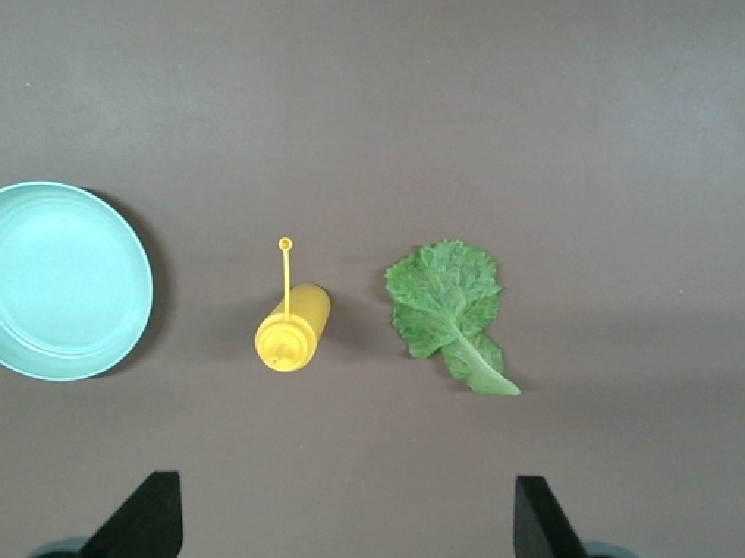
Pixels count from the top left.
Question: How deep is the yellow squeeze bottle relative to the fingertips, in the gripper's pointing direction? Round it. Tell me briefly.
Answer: It's 0.26 m.

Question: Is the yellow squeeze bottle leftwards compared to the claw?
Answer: Yes.

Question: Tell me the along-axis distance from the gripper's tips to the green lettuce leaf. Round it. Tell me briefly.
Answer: Approx. 0.40 m.

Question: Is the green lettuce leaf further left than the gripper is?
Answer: No.

